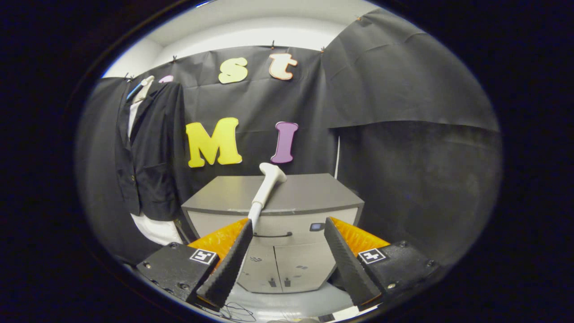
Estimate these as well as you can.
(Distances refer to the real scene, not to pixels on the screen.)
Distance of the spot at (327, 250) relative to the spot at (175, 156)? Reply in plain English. The vector from the spot at (175, 156) to the spot at (327, 250) has a length of 100.4 cm.
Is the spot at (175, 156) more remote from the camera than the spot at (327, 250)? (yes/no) Yes.
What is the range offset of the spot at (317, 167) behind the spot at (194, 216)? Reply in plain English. Compared with the spot at (194, 216), the spot at (317, 167) is farther from the lens by 59.4 cm.
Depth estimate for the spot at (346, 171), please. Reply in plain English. The spot at (346, 171) has a depth from the camera of 77.3 cm.
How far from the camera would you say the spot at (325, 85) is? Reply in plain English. The distance between the camera and the spot at (325, 85) comes out to 79.3 cm.
